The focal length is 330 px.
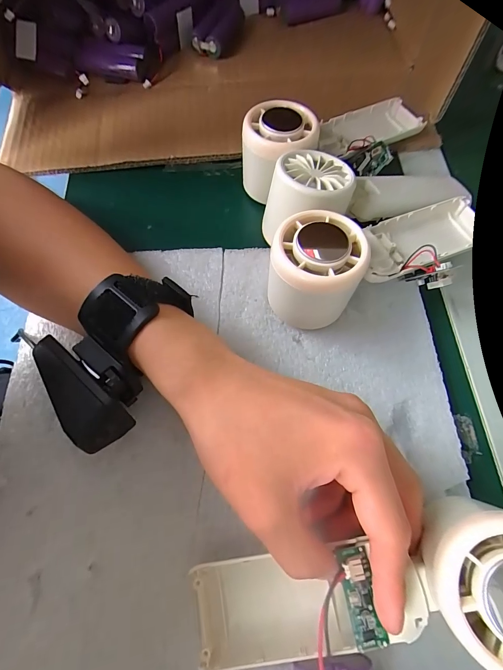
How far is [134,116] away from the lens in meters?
0.30

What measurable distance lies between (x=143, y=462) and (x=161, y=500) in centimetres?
2.4

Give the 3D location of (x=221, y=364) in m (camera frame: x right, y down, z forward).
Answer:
(-0.014, 0.014, 0.160)

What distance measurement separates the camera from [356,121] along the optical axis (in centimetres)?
29.6

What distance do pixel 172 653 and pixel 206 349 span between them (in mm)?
150

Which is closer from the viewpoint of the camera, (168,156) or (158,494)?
(158,494)

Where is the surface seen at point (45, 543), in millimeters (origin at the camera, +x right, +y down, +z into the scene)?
(-112, 114, 178)

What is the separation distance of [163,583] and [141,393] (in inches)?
4.04

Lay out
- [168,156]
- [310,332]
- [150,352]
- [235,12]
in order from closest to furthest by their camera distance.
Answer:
[150,352]
[310,332]
[168,156]
[235,12]

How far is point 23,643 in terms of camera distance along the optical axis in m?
0.16

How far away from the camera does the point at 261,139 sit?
232 mm

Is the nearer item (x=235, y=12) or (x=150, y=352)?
(x=150, y=352)

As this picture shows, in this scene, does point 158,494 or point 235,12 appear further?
point 235,12

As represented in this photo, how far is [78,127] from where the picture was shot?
0.984 ft

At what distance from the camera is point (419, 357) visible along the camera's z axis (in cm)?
21.7

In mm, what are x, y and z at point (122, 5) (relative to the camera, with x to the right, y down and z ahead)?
(-130, -333, 330)

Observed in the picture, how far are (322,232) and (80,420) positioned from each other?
0.17 metres

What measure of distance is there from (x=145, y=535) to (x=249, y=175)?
259 mm

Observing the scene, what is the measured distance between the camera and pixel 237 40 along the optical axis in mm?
345

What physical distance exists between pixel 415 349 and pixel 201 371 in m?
0.15

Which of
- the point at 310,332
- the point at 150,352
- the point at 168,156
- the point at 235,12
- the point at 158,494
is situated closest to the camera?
the point at 150,352

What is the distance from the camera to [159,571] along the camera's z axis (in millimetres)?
174

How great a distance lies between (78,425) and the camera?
167 millimetres
